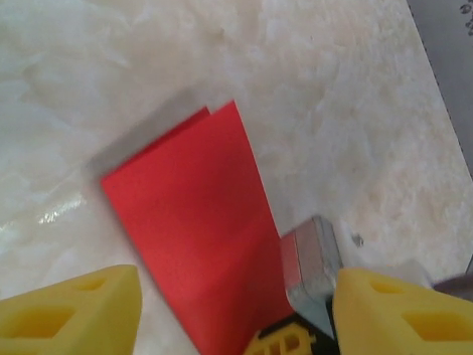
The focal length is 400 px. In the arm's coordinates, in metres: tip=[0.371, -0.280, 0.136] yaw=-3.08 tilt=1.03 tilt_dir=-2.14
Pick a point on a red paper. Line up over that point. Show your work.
Red paper: at (188, 198)
Going straight down, the gripper lands at: (48, 275)
Gap right in the image ≈ 0.072 m
Gap up in the image ≈ 0.043 m
Image right, in the arm's axes = (cos(yaw), sin(yaw)) = (cos(-3.08), sin(-3.08)) = (-0.998, -0.062)
Image up, in the arm's axes = (-sin(yaw), cos(yaw)) = (0.062, -0.998)
Move = gap right × image right + gap up × image up = 0.072 × (-0.998, -0.062) + 0.043 × (0.062, -0.998) = (-0.069, -0.047) m
New position = tip + move = (0.371, -0.280) + (-0.069, -0.047) = (0.302, -0.327) m
Distance to move = √((-0.069)² + (-0.047)²) = 0.083 m
Lined up before the move (within 0.02 m)? 0.083 ≥ 0.02, so no
